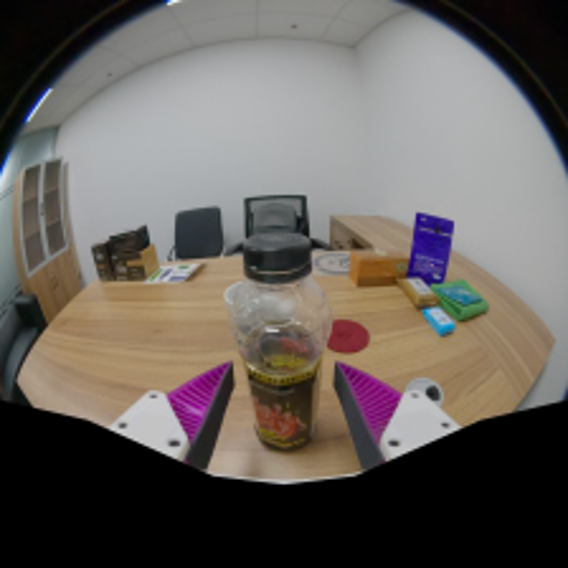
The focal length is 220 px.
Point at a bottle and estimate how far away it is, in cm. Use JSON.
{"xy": [280, 315], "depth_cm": 12.3}
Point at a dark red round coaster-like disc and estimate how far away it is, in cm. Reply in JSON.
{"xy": [348, 335], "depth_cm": 38.1}
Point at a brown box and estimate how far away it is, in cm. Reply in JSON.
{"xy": [366, 267], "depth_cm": 52.5}
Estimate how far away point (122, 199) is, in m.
1.455
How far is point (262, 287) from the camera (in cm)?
12.7
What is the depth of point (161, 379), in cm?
28.8
